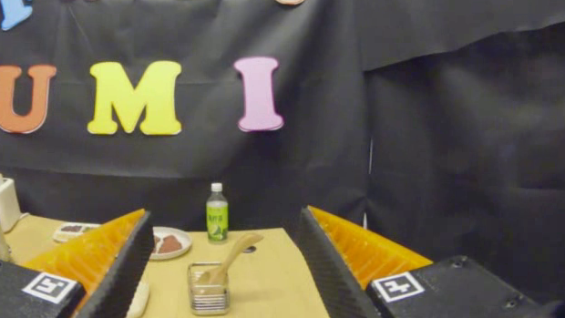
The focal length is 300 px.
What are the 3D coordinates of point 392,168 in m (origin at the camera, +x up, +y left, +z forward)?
(-0.055, -0.409, 1.035)

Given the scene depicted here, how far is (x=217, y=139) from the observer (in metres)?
1.03

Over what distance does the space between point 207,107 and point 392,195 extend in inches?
30.75

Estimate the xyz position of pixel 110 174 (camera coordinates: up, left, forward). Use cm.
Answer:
(-9.0, 60.9, 93.0)

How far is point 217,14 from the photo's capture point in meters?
0.97

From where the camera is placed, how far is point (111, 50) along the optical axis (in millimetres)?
875

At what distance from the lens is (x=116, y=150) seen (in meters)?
0.94

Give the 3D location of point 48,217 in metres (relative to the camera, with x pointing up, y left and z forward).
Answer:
(-0.322, 0.867, 0.850)

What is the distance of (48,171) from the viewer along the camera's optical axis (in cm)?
83.8

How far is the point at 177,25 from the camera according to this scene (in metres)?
0.93

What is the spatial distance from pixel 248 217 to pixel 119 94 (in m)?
0.72

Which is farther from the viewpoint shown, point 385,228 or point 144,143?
point 385,228

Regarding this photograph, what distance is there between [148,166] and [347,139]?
75.5cm

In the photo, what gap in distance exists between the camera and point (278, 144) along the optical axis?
3.586ft

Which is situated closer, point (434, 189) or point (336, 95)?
point (434, 189)

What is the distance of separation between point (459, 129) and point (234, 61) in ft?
2.70

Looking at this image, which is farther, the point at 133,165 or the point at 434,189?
the point at 133,165

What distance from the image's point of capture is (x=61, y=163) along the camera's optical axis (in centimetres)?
85.7

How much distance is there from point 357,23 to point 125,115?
1.02 m

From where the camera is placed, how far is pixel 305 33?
39.95 inches

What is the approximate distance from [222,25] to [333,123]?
60.4 cm
